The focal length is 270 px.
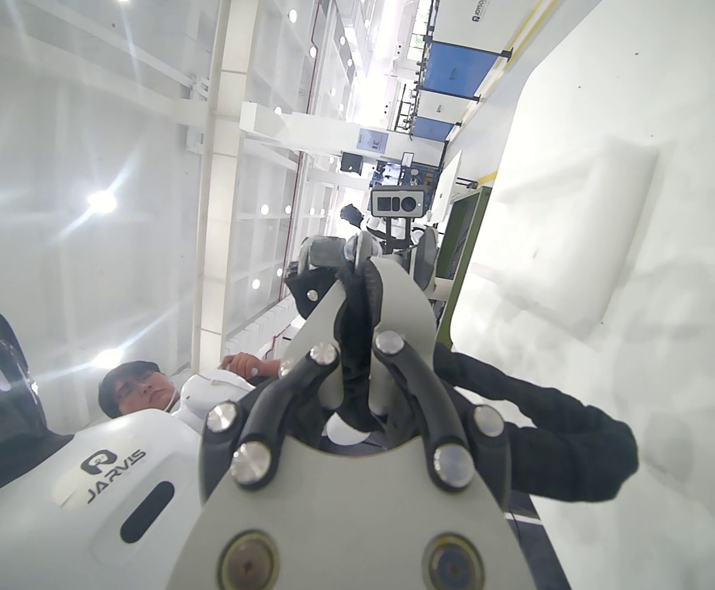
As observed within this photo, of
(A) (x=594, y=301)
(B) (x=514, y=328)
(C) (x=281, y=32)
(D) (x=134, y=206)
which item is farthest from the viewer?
(C) (x=281, y=32)

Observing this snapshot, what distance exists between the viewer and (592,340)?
0.241 meters

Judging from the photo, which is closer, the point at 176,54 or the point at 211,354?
the point at 176,54

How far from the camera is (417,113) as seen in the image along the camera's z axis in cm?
441.9

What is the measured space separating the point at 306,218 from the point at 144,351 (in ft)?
12.149

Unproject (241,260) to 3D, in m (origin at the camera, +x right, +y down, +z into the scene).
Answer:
(-2.025, -0.449, 4.687)

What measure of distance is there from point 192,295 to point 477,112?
5139 mm

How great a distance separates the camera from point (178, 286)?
391.0cm

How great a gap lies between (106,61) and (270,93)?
225.0cm

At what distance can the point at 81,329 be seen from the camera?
9.255 ft

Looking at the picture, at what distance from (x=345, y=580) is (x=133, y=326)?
14.685 ft

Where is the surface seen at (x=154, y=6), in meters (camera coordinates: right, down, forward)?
(-2.235, -3.083, 2.588)

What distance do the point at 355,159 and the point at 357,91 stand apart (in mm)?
2133

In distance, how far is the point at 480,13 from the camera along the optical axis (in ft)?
8.310

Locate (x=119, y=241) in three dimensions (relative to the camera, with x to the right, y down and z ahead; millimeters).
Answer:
(-2774, -516, 2989)

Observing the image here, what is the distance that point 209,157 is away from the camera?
12.004 ft

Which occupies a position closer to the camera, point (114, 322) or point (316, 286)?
point (316, 286)

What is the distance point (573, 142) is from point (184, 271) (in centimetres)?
462.3

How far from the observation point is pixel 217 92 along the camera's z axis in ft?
11.475

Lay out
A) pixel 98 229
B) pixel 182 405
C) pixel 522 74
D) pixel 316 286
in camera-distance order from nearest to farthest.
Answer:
pixel 316 286
pixel 182 405
pixel 522 74
pixel 98 229

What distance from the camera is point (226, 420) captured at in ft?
0.225

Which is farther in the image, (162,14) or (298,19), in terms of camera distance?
(298,19)

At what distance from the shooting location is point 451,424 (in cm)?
6.4
